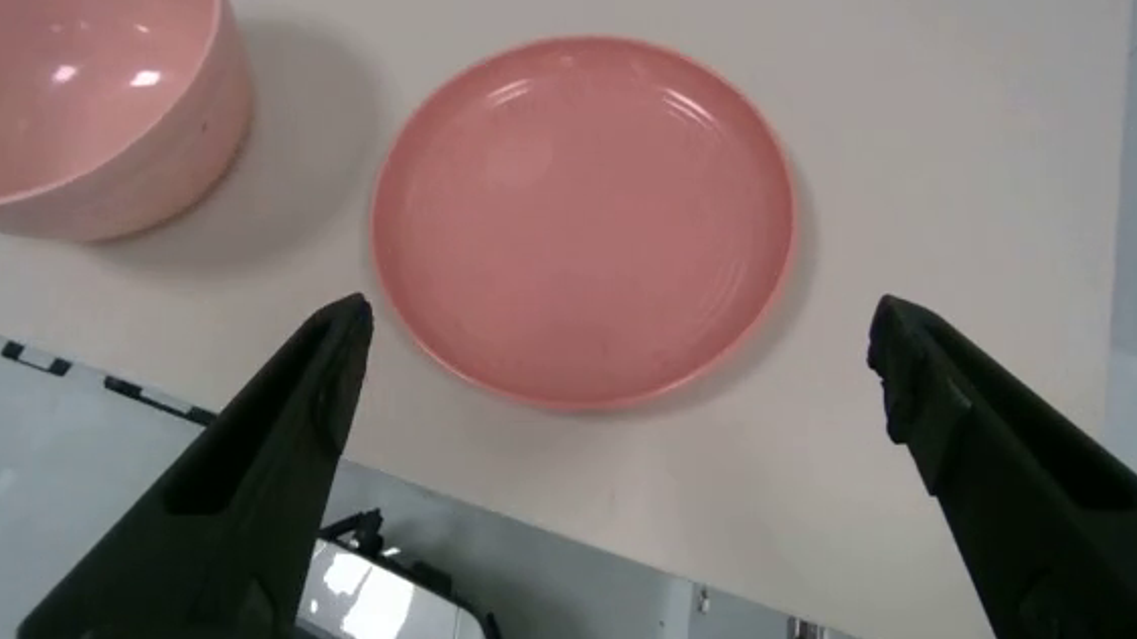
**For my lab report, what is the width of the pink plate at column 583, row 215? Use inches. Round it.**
7 inches

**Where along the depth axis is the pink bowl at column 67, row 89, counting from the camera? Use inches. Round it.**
12 inches

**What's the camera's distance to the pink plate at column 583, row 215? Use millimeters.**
291 millimeters

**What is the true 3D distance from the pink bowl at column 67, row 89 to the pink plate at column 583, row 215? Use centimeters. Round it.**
25 centimeters

